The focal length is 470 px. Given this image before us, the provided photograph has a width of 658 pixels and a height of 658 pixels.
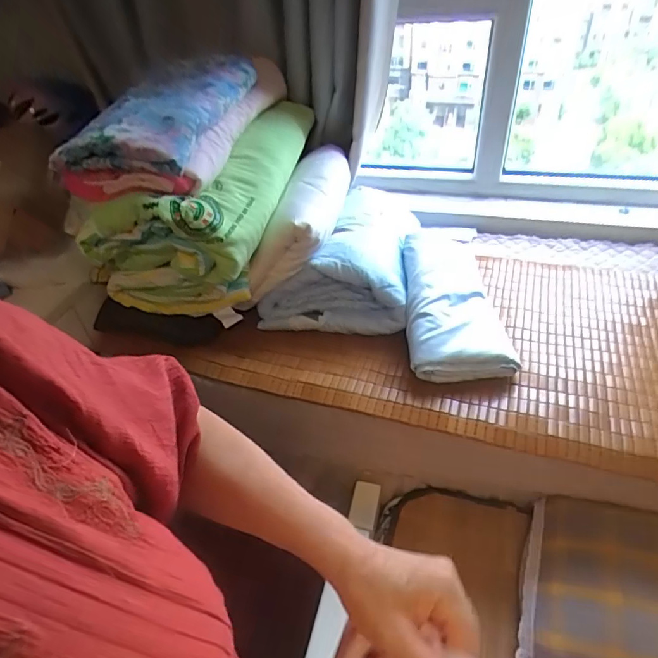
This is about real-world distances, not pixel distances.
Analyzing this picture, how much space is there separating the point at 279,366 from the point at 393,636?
652 mm

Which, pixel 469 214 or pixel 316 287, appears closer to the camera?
pixel 316 287

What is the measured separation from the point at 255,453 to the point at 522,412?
56.6cm

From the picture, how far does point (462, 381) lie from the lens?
85.3 cm

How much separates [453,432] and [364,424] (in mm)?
158

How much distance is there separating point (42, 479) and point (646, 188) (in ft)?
4.692

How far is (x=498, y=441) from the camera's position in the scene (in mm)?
777

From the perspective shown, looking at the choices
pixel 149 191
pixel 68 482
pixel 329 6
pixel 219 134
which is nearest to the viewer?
pixel 68 482

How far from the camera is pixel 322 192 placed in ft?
3.231

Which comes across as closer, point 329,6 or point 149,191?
point 149,191

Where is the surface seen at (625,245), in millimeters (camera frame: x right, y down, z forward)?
(722, -204, 1153)

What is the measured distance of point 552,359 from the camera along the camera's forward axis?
89.8cm

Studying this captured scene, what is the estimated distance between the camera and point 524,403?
82.9cm

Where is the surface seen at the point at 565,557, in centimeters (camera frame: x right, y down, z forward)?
(39.4, 38.1, 78.8)

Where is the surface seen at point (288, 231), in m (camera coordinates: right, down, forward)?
(-0.078, -0.185, 0.903)

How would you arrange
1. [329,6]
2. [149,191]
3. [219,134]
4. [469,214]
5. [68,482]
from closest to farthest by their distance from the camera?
[68,482]
[149,191]
[219,134]
[329,6]
[469,214]

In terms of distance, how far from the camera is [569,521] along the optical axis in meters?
0.863

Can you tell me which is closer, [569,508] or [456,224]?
[569,508]

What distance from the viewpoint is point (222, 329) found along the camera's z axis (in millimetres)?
987

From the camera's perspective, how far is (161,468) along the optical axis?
335 mm

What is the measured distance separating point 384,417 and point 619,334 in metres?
0.512

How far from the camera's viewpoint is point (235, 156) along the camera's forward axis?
956mm

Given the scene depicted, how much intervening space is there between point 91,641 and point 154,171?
731 millimetres
